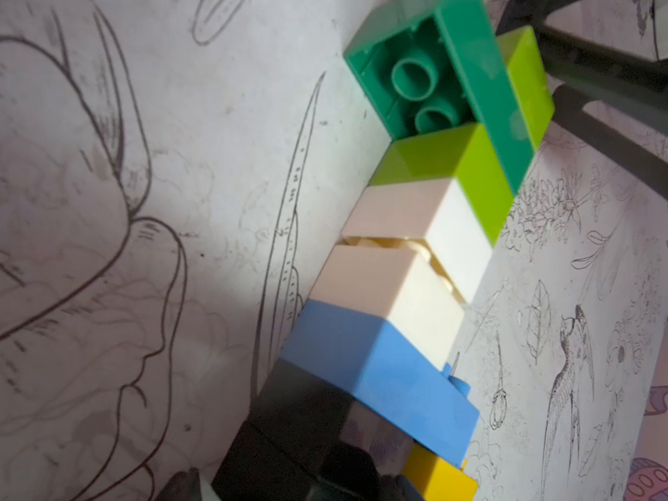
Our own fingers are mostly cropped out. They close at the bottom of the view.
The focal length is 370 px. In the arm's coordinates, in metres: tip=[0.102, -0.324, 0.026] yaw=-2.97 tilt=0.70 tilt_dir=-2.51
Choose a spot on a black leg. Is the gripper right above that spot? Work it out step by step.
Black leg: at (295, 477)
Where the gripper would land: (291, 495)
Gap right in the image ~ -0.003 m
Gap up in the image ~ 0.009 m
Image right, in the arm's axes = (cos(yaw), sin(yaw)) = (cos(-2.97), sin(-2.97)) = (-0.985, -0.171)
Image up, in the arm's axes = (-sin(yaw), cos(yaw)) = (0.171, -0.985)
Move = gap right * image right + gap up * image up = -0.003 * (-0.985, -0.171) + 0.009 * (0.171, -0.985) = (0.004, -0.008) m
Target = tip + move = (0.102, -0.324) + (0.004, -0.008) = (0.106, -0.332) m
Length of the move = sqrt(0.004**2 + (-0.008)**2) = 0.009 m
Lined up (within 0.02 m)? 0.009 < 0.02, so yes
